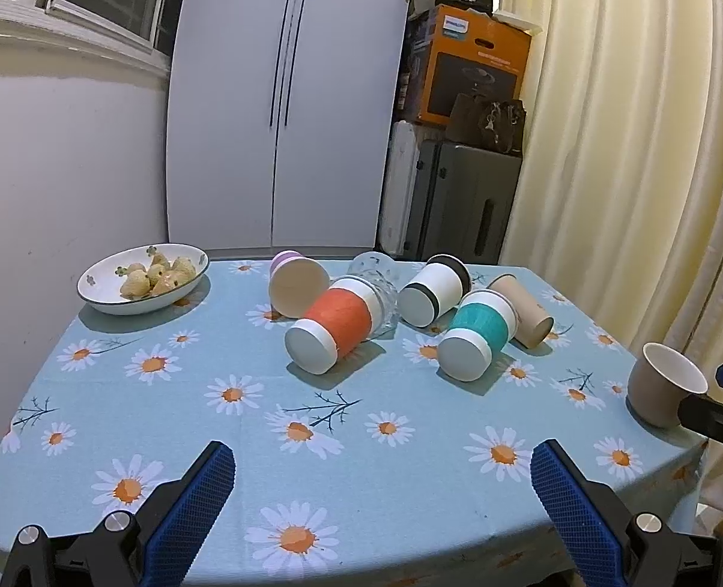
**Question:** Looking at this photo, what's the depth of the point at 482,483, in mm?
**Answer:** ~250 millimetres

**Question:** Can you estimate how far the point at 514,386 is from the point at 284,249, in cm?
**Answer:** ~151.3 centimetres

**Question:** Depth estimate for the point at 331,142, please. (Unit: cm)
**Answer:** ~156.9 centimetres

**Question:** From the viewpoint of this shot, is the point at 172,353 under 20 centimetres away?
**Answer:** nope

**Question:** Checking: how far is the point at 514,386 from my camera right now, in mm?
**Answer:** ~367 millimetres

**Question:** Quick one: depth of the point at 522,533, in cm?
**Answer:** ~21.3 centimetres

